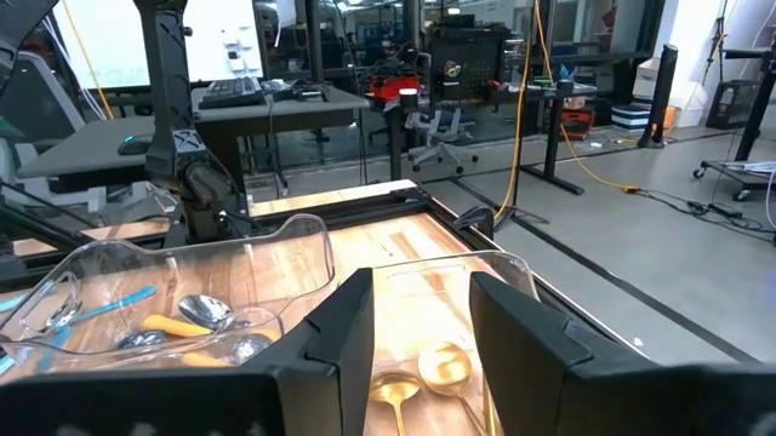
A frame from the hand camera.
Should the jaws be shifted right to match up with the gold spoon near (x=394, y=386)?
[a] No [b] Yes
a

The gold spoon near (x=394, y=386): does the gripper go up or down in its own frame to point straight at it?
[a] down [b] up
a

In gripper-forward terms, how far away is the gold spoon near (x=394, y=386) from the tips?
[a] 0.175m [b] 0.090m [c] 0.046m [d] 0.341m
a

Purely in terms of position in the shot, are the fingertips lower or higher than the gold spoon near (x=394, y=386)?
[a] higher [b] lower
a

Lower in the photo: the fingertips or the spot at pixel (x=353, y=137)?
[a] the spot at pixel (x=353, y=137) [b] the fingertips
b

